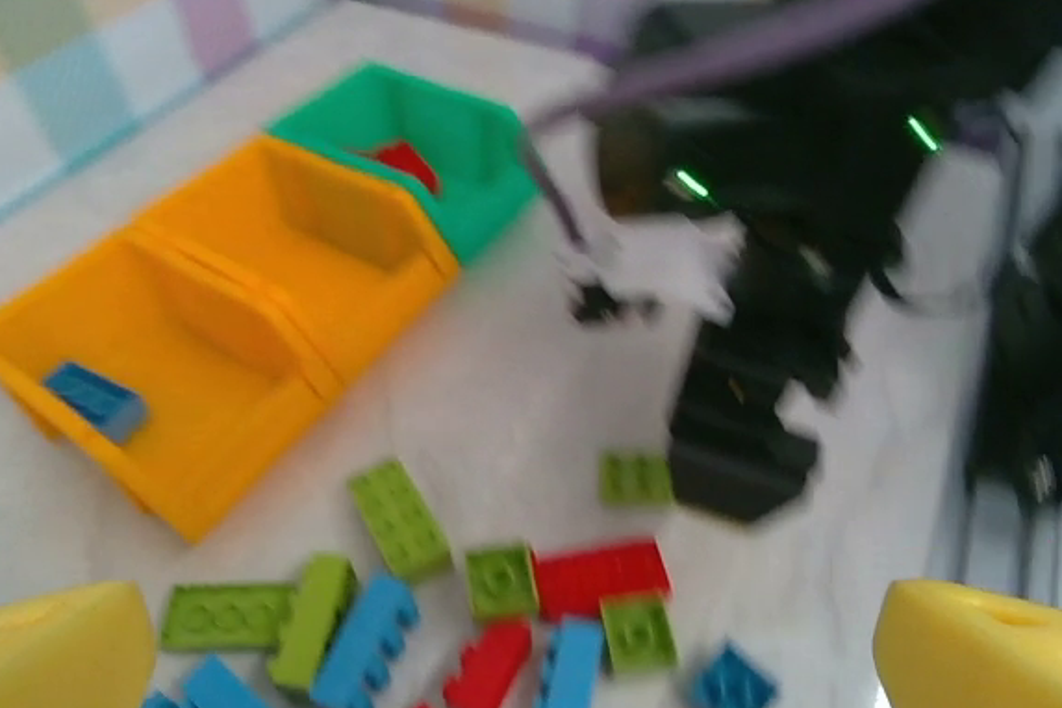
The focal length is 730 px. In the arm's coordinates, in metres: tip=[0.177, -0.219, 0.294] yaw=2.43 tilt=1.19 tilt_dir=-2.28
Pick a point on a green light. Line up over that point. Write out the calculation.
Green light: pixel (690, 182)
Spot straight below the gripper: below the image
Error right in the image ≈ 0.057 m
Error up in the image ≈ 0.156 m
Image right, in the arm's axes = (cos(yaw), sin(yaw)) = (cos(2.43), sin(2.43)) = (-0.757, 0.653)
Image up, in the arm's axes = (-sin(yaw), cos(yaw)) = (-0.653, -0.757)
Move = error right × image right + error up × image up = 0.057 × (-0.757, 0.653) + 0.156 × (-0.653, -0.757) = (-0.145, -0.081) m
Target = tip + move = (0.177, -0.219) + (-0.145, -0.081) = (0.032, -0.300) m
Length of the move = √((-0.145)² + (-0.081)²) = 0.166 m
Lined up before the move (within 0.02 m)? 0.166 ≥ 0.02, so no
